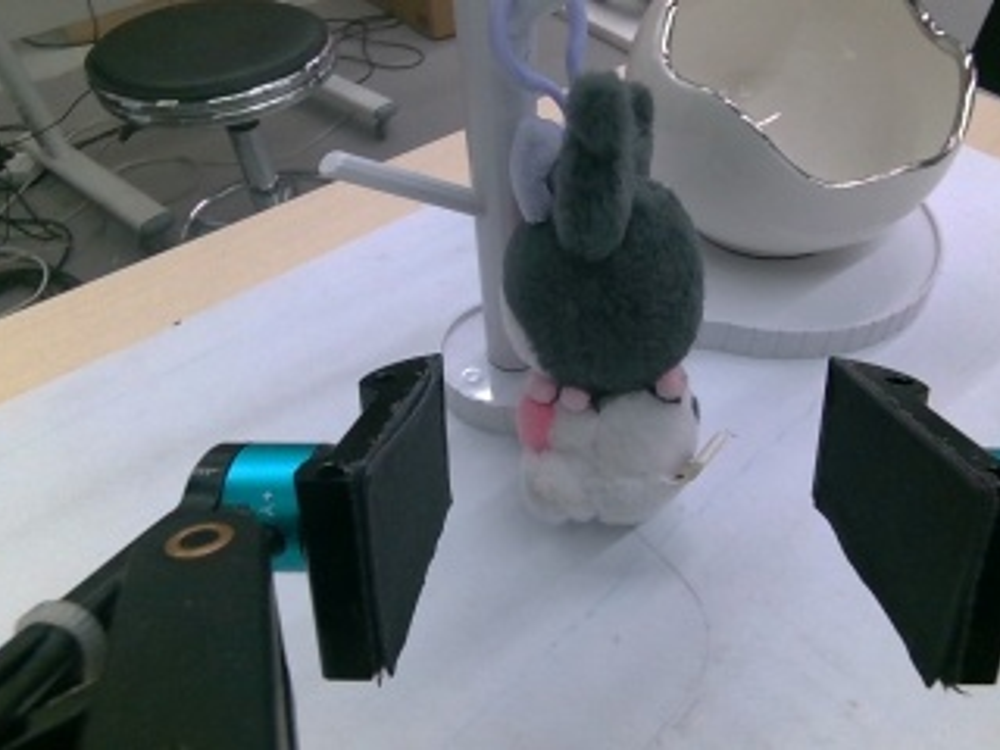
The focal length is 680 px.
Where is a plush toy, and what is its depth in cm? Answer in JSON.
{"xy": [604, 264], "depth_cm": 16.5}
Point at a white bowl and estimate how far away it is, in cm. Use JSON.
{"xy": [814, 89], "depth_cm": 30.9}
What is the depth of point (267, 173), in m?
1.109
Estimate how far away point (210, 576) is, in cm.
6.0
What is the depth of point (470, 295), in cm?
29.5
